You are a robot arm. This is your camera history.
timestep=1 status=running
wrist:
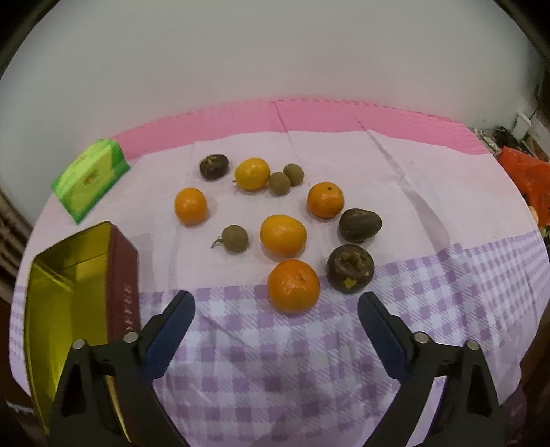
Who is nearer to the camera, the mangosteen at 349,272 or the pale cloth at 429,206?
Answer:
mangosteen
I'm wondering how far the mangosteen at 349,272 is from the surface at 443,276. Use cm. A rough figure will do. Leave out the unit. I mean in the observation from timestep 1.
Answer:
13
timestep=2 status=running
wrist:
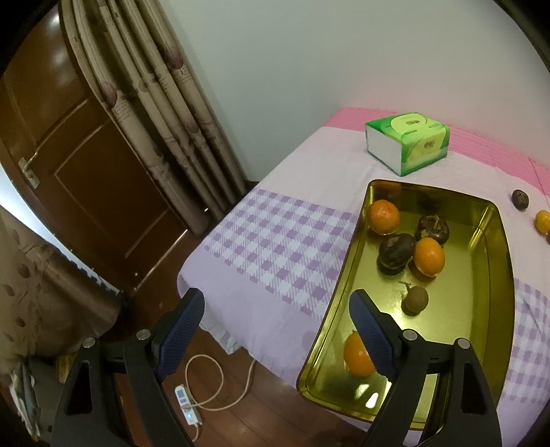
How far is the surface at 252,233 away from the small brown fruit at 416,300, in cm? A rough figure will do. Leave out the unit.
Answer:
23
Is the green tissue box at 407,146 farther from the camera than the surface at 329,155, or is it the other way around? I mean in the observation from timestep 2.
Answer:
surface at 329,155
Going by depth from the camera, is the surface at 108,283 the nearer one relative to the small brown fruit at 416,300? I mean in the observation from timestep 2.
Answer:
No
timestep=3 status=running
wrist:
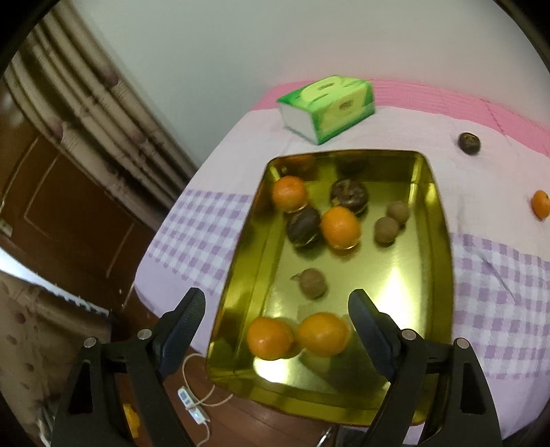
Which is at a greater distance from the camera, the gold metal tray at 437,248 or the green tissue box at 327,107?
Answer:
green tissue box
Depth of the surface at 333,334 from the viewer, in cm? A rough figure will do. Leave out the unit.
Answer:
14
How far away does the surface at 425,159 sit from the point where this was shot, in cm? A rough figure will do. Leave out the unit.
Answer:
16
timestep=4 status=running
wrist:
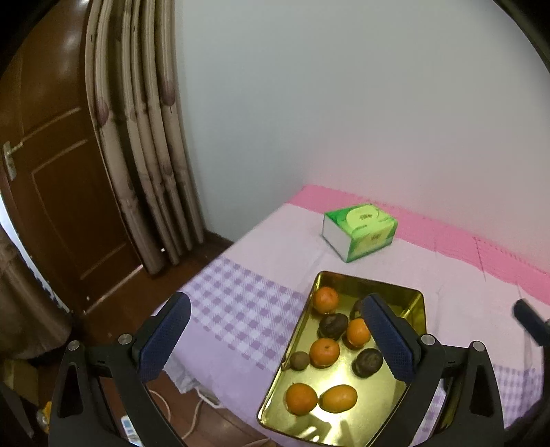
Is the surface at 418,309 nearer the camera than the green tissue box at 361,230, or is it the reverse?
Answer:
surface at 418,309
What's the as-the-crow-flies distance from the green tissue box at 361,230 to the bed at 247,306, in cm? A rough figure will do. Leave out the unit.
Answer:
24
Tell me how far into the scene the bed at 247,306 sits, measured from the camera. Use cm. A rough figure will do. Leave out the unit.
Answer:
32
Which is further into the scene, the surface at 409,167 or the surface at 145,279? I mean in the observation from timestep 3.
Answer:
surface at 145,279
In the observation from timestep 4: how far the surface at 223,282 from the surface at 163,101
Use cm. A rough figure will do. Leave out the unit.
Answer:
91
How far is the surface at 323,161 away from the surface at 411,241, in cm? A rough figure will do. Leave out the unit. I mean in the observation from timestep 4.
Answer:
35
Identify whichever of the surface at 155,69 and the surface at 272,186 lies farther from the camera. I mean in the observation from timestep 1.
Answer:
surface at 155,69
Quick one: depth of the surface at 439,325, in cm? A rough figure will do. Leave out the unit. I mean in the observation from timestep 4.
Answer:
25
